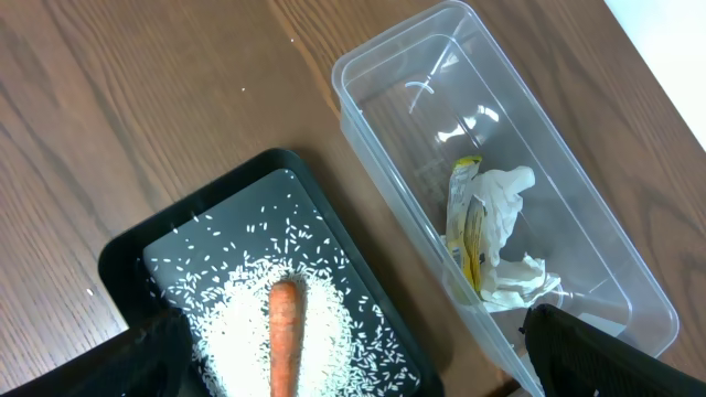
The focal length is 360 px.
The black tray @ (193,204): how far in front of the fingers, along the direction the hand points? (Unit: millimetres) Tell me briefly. Roughly 210 mm.
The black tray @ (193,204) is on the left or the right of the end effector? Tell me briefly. I'd say left.
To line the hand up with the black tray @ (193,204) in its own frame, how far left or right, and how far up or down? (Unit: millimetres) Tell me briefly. Move 143 mm left and 71 mm down.
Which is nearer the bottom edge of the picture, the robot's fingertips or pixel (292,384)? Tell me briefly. Pixel (292,384) is nearer the bottom of the picture than the robot's fingertips.
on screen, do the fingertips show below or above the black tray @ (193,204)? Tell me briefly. The fingertips appear below the black tray @ (193,204) in the camera image.
